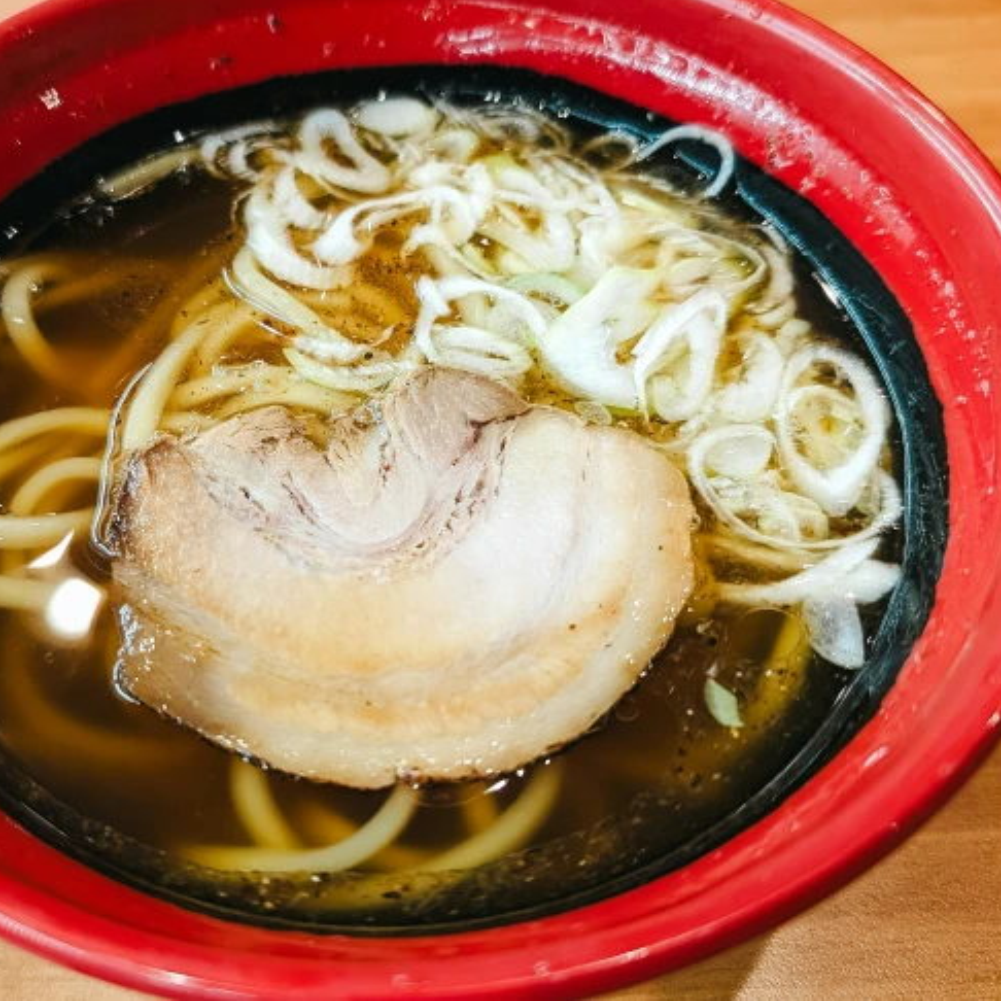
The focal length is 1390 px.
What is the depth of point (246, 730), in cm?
17.9
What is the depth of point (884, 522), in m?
0.19
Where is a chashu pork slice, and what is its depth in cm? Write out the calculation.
Location: (400, 579)
Opposite edges: (124, 600), (688, 559)
Span in pixels = sqrt((688 - 124)^2 + (600 - 559)^2) = 565 px
True span: about 7.7 cm
Depth = focal length * true span / span in pixels = 1390 * 7.7 / 565 = 18.9 cm
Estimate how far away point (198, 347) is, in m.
0.22
